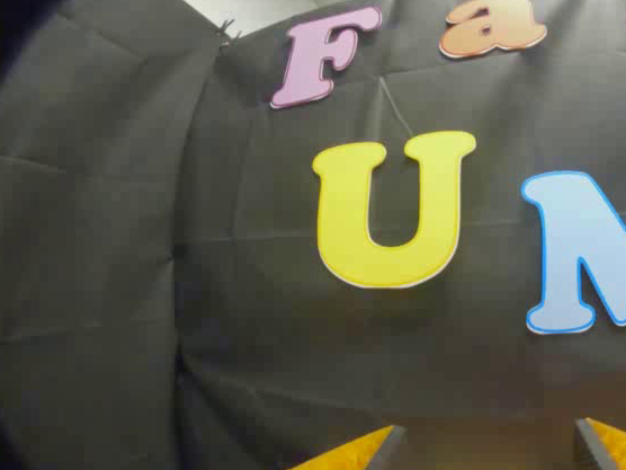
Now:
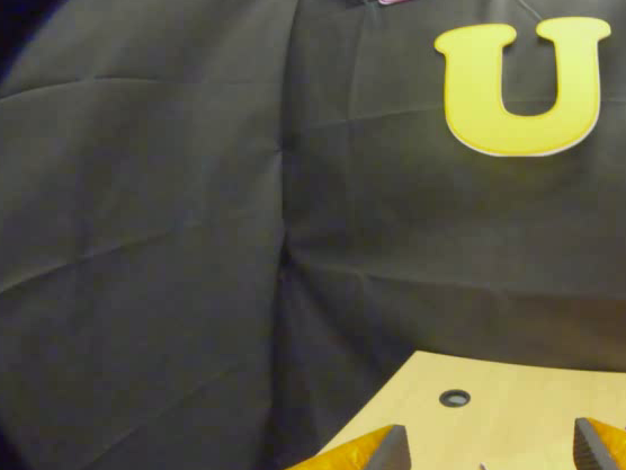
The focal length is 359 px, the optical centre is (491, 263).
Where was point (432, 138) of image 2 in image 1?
[307, 264]
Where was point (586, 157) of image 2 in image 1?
[453, 281]
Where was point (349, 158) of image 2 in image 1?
[234, 275]
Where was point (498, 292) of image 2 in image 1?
[374, 412]
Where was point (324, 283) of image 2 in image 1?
[220, 393]
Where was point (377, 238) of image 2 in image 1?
[261, 356]
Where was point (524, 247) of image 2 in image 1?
[393, 371]
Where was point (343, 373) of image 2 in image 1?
out of view
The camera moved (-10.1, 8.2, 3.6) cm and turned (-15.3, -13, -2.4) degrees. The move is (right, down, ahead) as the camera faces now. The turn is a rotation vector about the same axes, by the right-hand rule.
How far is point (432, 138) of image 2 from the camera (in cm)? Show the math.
Same point in image 1: (307, 264)
Lens distortion: too large to triangulate
Depth ~ 66.8 cm
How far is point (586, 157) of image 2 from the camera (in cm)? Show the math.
Same point in image 1: (453, 281)
Lens distortion: too large to triangulate
Depth ~ 60.7 cm
